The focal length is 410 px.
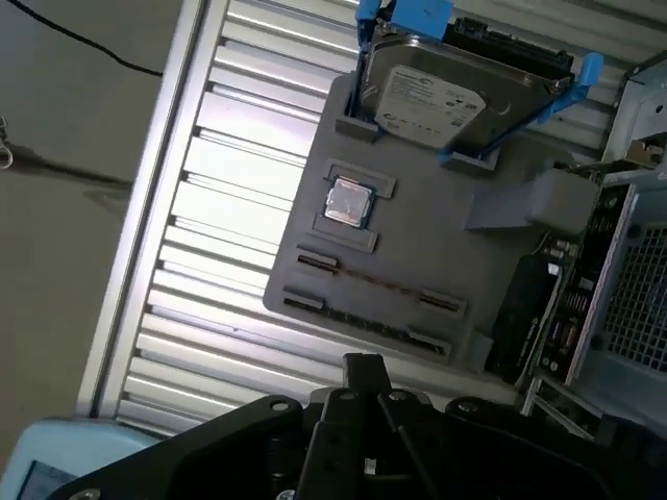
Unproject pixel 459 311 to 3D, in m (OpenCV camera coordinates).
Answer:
(0.100, 0.046, 0.329)

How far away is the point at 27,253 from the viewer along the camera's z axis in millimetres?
1146

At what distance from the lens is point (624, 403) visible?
0.250 metres

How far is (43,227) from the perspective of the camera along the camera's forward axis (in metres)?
1.143

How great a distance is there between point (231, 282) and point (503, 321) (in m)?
0.223

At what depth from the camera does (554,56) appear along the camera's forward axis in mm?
197

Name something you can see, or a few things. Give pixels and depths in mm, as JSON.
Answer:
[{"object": "square processor chip", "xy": [348, 202], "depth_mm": 333}, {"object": "grey parts tray", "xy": [437, 239], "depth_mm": 347}]

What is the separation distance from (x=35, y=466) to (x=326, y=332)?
25.7 centimetres

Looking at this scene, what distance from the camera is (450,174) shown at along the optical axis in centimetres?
34.5

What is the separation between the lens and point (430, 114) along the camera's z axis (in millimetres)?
271

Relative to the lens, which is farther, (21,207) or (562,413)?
(21,207)

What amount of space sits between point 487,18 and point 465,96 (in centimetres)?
16.9

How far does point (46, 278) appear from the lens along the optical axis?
45.35 inches

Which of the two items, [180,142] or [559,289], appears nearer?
[559,289]

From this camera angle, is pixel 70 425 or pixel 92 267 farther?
pixel 92 267

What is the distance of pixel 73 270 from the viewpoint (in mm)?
1151

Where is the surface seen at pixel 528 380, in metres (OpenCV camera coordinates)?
(0.167, 0.108, 0.351)

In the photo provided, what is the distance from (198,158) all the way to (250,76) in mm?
83
